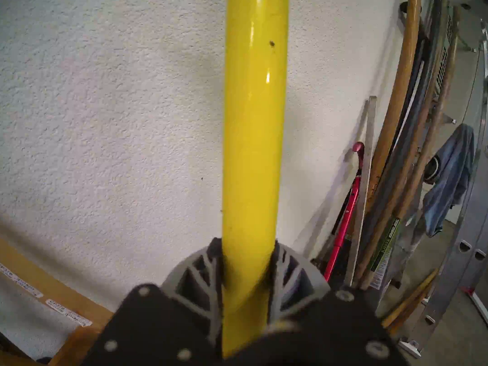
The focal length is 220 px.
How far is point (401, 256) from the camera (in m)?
0.97
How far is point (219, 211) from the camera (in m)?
0.37
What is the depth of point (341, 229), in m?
0.53
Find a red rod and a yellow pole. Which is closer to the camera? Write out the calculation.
Red rod: pixel (358, 147), depth ≈ 54.9 cm
Yellow pole: pixel (257, 14), depth ≈ 8.7 cm
Comparison: 8.7 < 54.9
Closer: yellow pole
